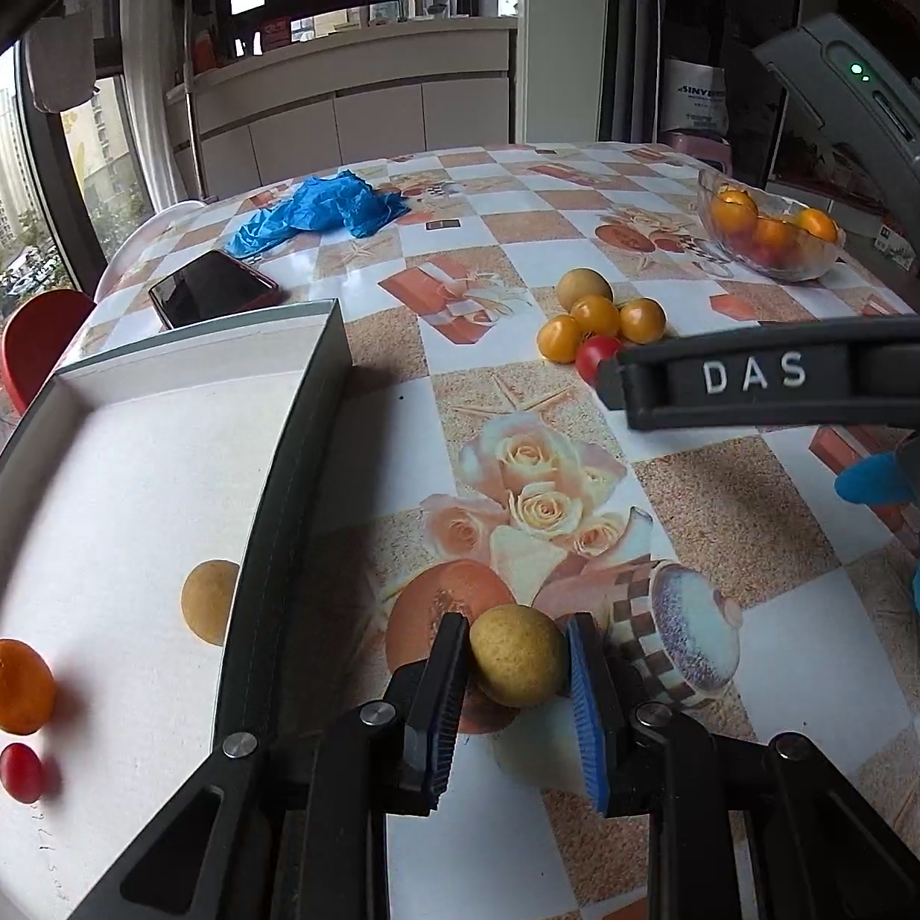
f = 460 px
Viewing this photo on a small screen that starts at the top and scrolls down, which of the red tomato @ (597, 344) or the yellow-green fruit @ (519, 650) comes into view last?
the yellow-green fruit
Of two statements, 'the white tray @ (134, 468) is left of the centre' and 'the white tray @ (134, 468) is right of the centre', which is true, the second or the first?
the first
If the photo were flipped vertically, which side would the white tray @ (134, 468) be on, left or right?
left
